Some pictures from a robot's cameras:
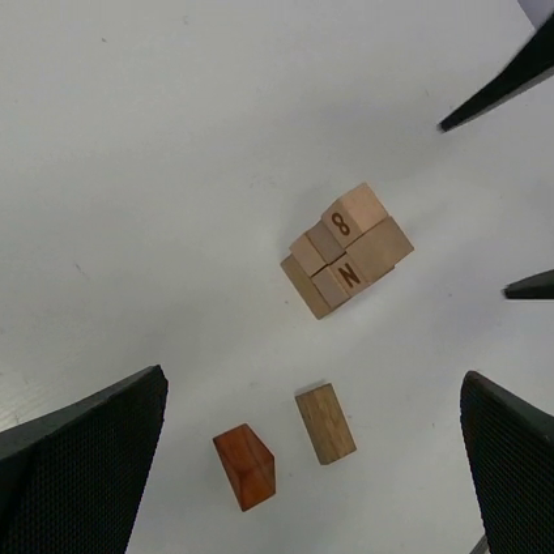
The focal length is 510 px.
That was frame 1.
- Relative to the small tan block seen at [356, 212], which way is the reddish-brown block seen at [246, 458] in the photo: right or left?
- Left
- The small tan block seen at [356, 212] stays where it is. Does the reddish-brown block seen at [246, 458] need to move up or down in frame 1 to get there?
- Up
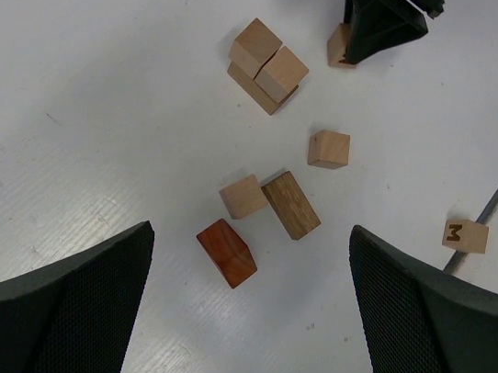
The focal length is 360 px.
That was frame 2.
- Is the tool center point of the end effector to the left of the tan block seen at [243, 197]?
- No
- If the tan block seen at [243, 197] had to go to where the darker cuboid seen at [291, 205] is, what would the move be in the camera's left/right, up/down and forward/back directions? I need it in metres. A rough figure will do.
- Right 0.04 meters; down 0.01 meters; forward 0.03 meters
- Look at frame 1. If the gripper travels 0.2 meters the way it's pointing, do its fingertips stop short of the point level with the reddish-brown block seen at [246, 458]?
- No
